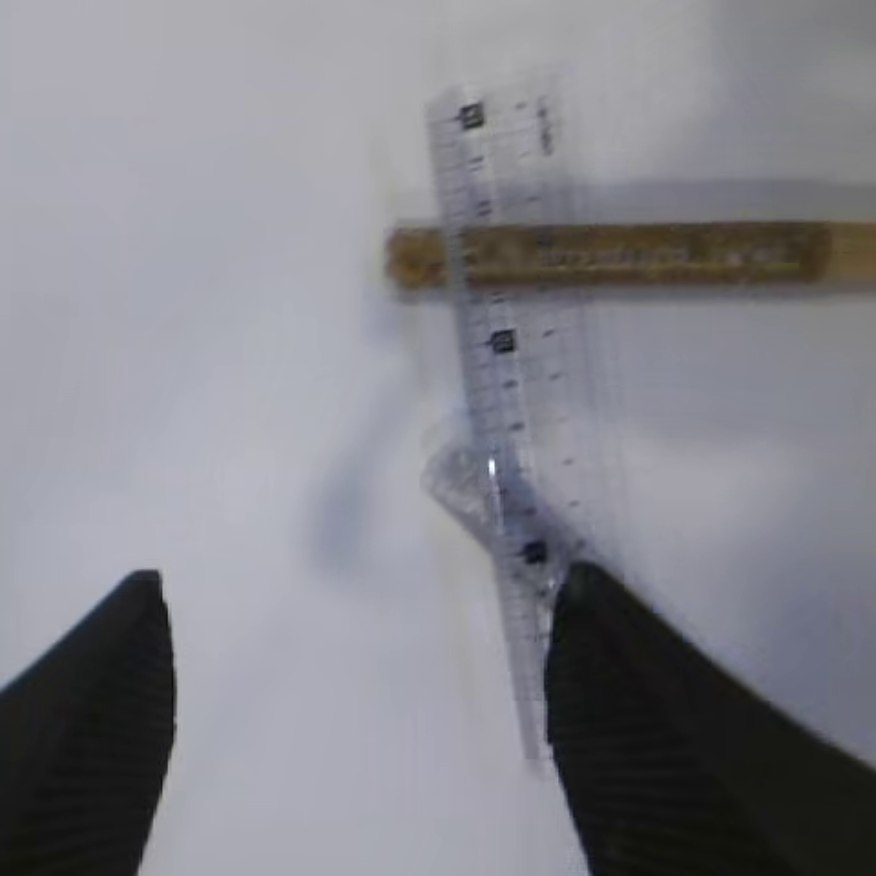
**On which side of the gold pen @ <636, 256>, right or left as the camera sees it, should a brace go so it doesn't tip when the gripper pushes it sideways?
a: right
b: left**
a

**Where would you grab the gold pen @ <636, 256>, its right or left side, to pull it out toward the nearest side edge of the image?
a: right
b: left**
a

